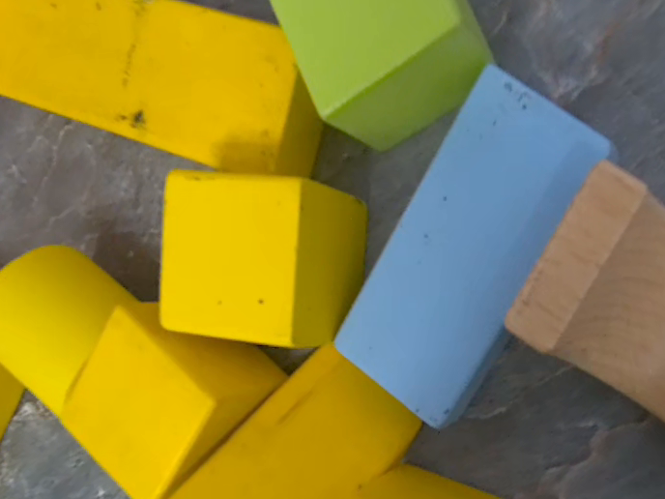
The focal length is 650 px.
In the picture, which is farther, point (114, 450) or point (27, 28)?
point (27, 28)

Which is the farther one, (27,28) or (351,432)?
(27,28)

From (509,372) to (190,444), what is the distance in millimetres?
67

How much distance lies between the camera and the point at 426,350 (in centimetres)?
12.6

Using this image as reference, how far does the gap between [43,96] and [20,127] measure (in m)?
0.030

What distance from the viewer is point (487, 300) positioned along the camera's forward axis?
12.1 cm

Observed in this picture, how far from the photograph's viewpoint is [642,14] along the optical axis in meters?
0.125

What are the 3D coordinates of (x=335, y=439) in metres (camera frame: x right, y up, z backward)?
(0.001, -0.038, -0.137)

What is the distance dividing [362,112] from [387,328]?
0.038 m

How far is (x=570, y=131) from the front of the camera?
116 millimetres

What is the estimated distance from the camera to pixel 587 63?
13.0 cm

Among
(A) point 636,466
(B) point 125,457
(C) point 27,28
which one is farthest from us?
(C) point 27,28

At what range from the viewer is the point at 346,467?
13.2 cm

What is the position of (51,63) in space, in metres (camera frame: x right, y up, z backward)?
(-0.063, 0.038, -0.174)

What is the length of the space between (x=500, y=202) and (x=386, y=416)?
0.051 meters

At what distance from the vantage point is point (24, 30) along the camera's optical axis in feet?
0.583

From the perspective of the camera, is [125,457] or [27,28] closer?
[125,457]

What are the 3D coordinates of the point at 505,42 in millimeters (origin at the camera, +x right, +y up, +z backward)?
(37, 39, -138)

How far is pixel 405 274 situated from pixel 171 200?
0.156ft

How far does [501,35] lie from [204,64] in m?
0.064

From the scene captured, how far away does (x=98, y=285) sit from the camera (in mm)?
157

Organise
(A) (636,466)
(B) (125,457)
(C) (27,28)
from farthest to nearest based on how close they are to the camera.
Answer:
(C) (27,28)
(B) (125,457)
(A) (636,466)

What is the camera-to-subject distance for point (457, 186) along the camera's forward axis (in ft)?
0.412
